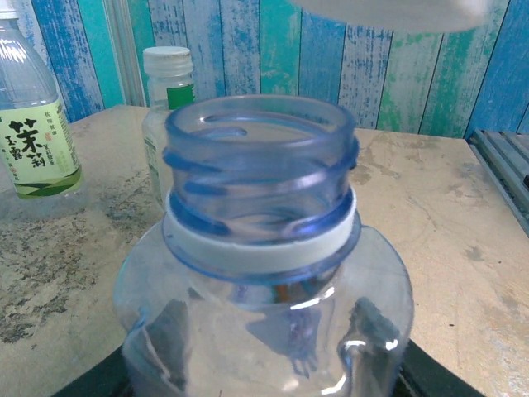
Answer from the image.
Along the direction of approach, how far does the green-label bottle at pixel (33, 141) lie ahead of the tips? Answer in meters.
0.214
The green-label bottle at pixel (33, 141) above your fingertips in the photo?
yes
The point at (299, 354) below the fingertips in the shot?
yes
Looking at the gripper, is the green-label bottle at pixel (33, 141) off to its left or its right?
left
